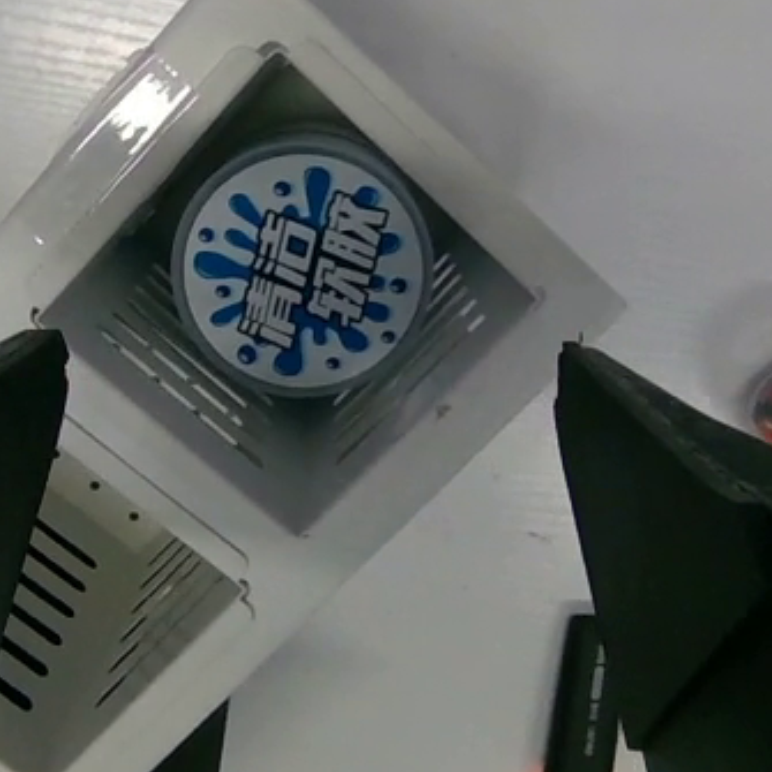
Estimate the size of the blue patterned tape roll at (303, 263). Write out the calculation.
True size ≈ 6.5 cm
Opposite edges: (300, 134), (300, 397)
Size in the image = 397 - 134 = 263 px
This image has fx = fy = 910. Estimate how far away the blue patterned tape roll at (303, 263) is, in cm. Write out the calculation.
Depth = focal length × true size / size in the image = 910 × 6.5 / 263 = 22.5 cm
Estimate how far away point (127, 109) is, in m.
0.176
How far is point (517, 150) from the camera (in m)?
0.309
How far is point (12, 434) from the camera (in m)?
0.128
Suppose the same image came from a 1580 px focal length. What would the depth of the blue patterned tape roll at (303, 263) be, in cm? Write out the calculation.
Depth = focal length × true size / size in the image = 1580 × 6.5 / 263 = 39.0 cm
